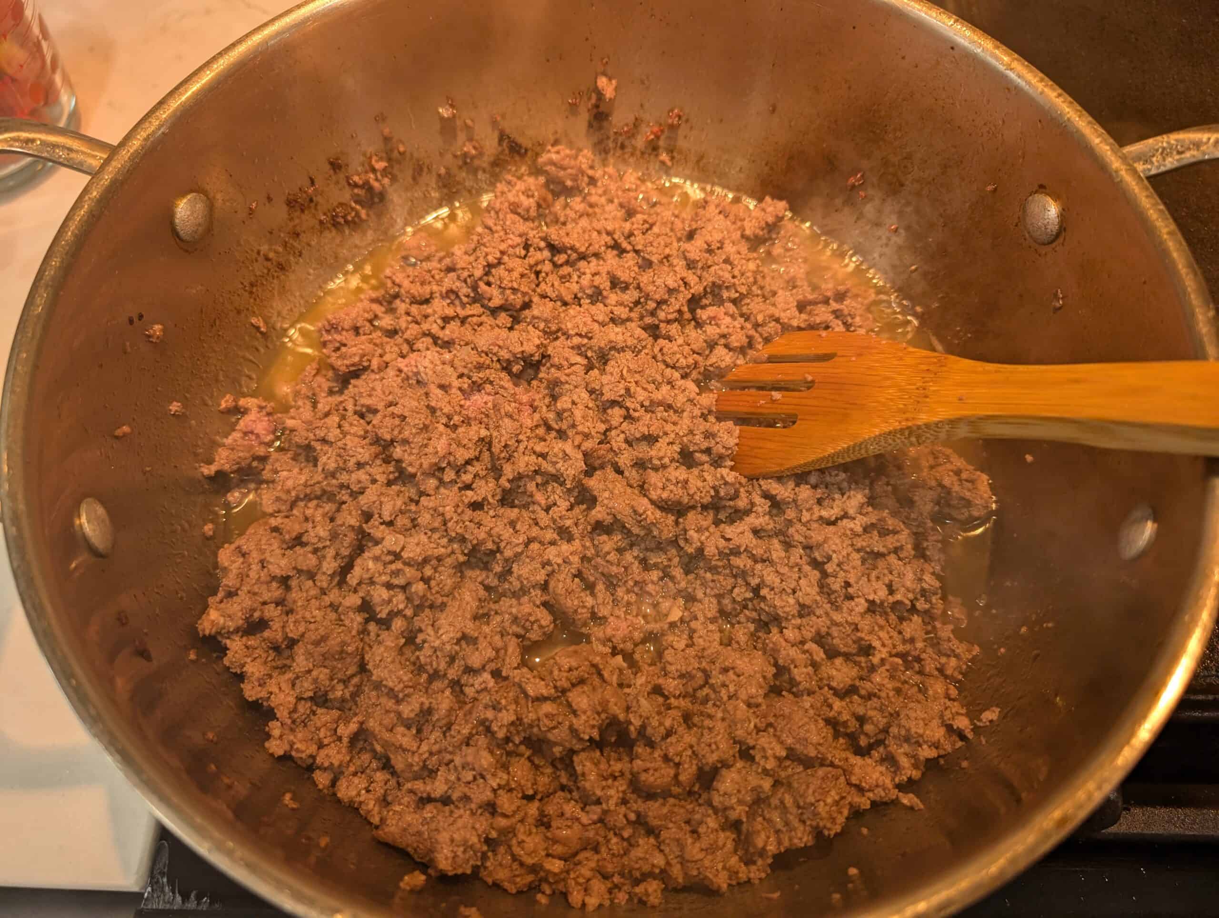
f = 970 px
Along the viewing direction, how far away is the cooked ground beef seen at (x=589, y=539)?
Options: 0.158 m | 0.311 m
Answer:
0.311 m
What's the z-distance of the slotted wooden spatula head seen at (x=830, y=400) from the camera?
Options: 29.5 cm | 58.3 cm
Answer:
29.5 cm
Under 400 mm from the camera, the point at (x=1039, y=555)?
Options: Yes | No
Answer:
Yes
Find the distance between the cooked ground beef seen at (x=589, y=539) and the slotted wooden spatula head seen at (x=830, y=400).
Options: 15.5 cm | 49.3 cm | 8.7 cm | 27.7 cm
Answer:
8.7 cm
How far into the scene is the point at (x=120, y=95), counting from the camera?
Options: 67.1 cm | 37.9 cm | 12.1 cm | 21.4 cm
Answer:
37.9 cm
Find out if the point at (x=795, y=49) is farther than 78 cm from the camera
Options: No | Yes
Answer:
No
